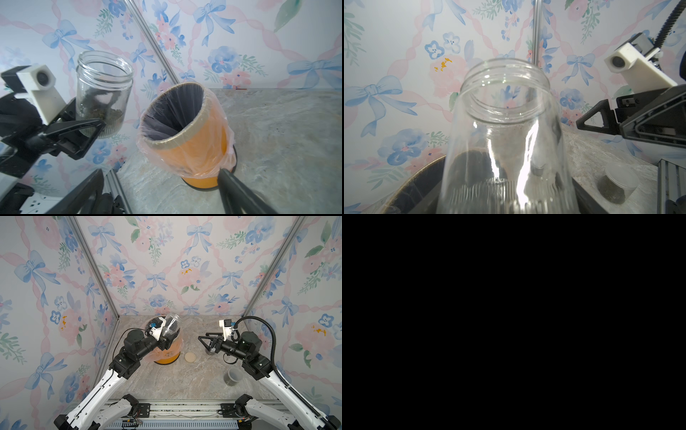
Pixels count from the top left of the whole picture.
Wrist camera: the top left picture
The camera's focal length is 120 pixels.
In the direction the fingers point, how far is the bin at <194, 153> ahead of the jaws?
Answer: approx. 15.0 centimeters
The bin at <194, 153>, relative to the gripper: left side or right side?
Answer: right
